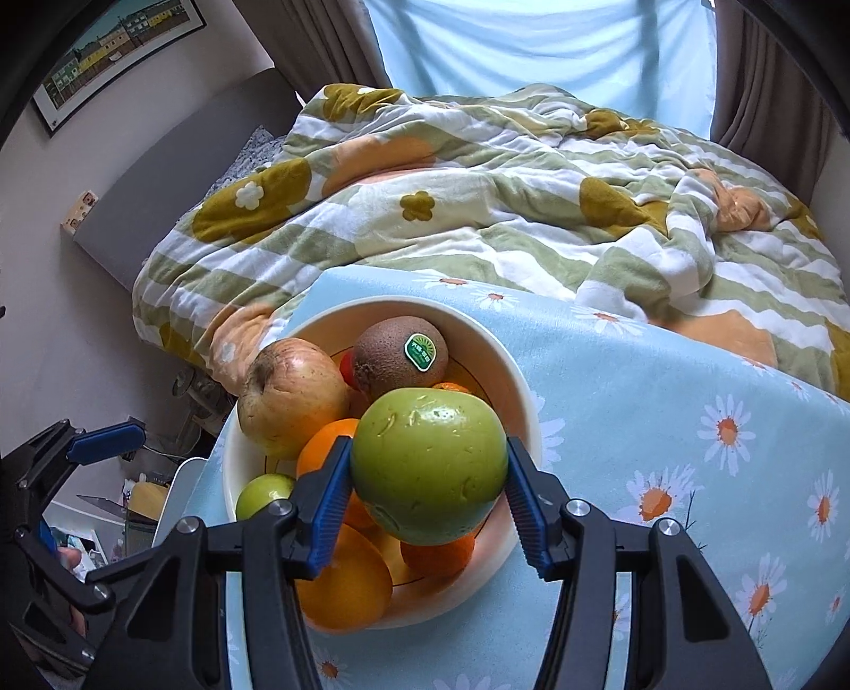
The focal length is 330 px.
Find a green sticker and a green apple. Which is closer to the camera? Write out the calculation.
Green sticker: at (419, 350), depth ≈ 17.1 cm
Green apple: at (429, 467), depth ≈ 8.9 cm
Comparison: 8.9 < 17.1
Closer: green apple
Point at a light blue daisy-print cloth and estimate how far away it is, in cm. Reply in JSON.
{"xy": [663, 403], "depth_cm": 16.6}
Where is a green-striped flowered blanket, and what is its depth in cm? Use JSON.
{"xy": [478, 201], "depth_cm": 53.0}
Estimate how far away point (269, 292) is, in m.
0.61
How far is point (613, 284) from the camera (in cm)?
33.1
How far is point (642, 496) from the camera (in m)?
0.15
